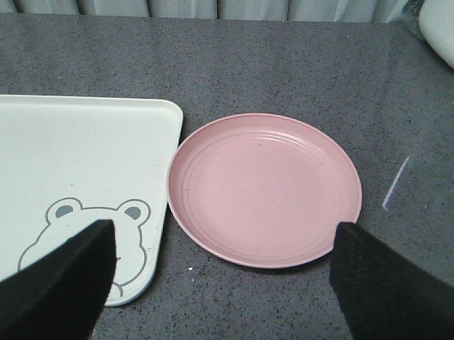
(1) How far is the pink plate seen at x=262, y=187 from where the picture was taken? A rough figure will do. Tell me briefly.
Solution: The pink plate seen at x=262, y=187 sits 38 cm from the camera.
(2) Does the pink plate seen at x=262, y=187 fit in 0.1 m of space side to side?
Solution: No.
